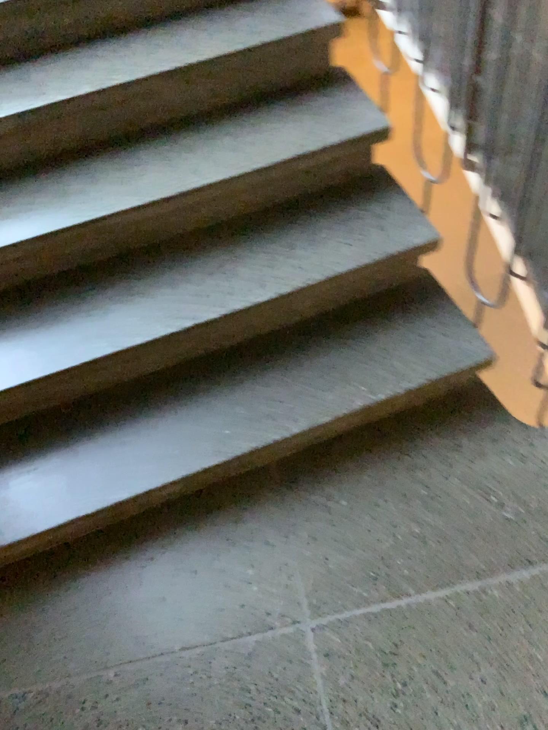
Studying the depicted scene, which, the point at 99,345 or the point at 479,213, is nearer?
the point at 99,345

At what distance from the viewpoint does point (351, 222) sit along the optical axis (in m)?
1.64

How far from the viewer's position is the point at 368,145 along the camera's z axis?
1.62 metres

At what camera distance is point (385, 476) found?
58.5 inches

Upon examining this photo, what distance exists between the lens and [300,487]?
1.50 metres

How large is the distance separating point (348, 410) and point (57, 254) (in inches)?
33.8

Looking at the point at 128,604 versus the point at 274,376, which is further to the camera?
the point at 274,376

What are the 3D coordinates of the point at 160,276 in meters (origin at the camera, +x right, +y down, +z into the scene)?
(-0.30, -0.21, 1.60)

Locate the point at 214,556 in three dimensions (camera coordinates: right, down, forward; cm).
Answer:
(-14, 46, 142)

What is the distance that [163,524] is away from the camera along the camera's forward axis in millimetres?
1485

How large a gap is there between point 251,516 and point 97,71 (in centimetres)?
126

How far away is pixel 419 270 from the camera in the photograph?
5.40ft

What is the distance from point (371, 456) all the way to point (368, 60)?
3.80 ft

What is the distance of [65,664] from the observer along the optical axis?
1.32 metres

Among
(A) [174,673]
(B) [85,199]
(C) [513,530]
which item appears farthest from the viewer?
(B) [85,199]

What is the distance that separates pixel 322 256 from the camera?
157cm

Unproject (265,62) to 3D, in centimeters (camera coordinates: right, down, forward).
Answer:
(-2, -82, 170)

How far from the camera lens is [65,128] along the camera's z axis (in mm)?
1660

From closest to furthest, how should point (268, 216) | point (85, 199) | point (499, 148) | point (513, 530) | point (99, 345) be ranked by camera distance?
point (513, 530), point (99, 345), point (85, 199), point (268, 216), point (499, 148)

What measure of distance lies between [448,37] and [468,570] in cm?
110

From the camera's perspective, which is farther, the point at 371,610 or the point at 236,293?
the point at 236,293

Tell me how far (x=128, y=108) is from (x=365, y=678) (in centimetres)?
152

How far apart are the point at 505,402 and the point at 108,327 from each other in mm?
1010
